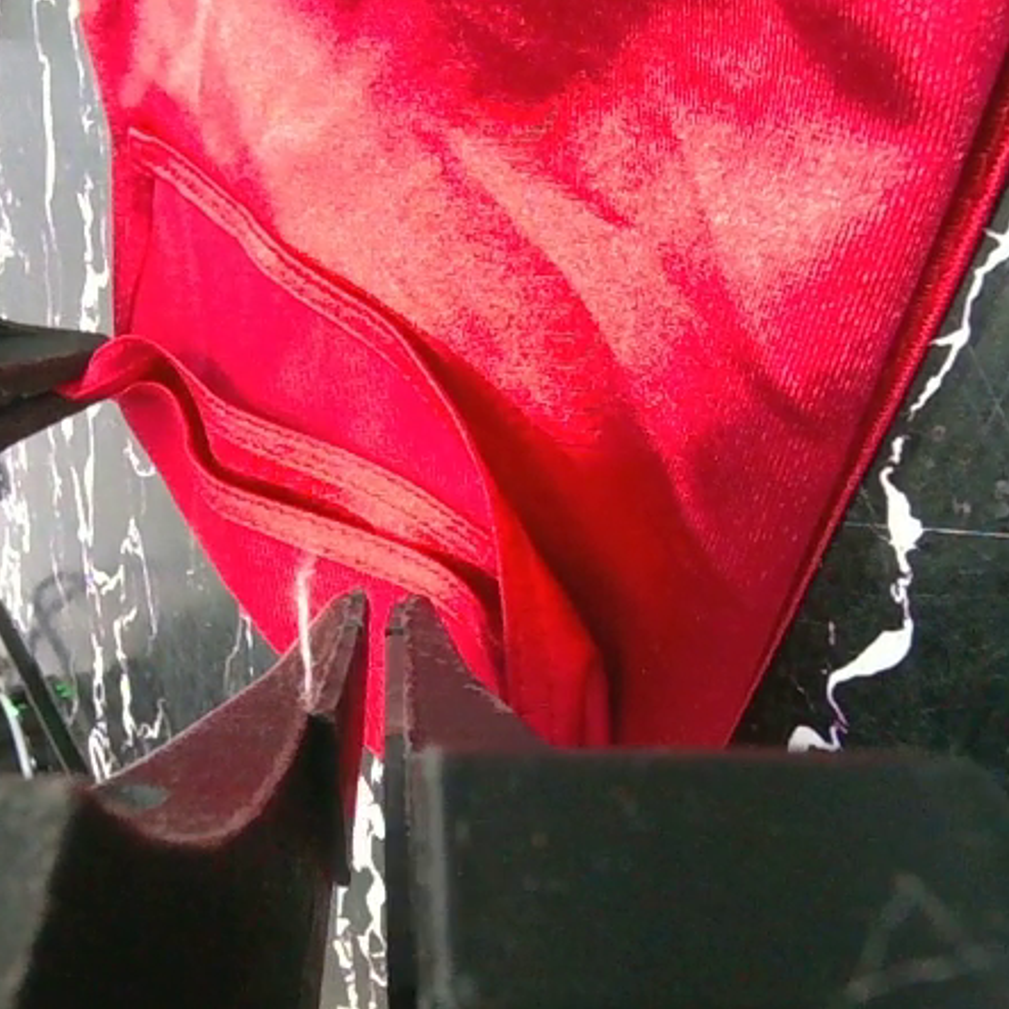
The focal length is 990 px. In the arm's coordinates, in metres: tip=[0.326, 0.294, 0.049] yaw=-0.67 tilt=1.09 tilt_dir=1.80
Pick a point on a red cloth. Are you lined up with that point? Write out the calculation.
Red cloth: pixel (552, 192)
Where the gripper would land if it went straight down: (486, 585)
Offset right in the picture ≈ 0.009 m
Offset up in the picture ≈ 0.062 m
Picture right, in the arm's axes = (cos(yaw), sin(yaw)) = (cos(-0.67), sin(-0.67)) = (0.784, -0.621)
Picture up, in the arm's axes = (-sin(yaw), cos(yaw)) = (0.621, 0.784)
Move = offset right × picture right + offset up × picture up = 0.009 × (0.784, -0.621) + 0.062 × (0.621, 0.784) = (0.046, 0.043) m
Goal = tip + move = (0.326, 0.294) + (0.046, 0.043) = (0.372, 0.337) m
Length of the move = √(0.046² + 0.043²) = 0.063 m
Lined up (within 0.02 m)? 0.063 ≥ 0.02, so no
